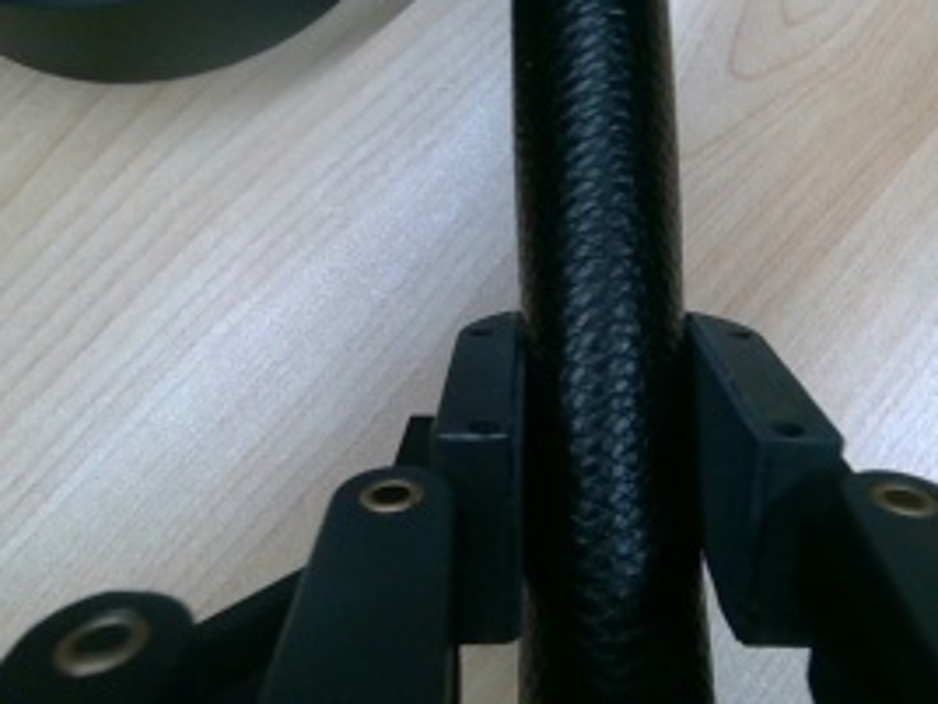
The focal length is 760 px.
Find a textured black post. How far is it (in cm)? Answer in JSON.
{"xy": [617, 695], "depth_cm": 8.5}
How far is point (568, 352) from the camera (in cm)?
9.6
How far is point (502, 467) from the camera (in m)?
0.078
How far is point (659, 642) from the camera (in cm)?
8.8
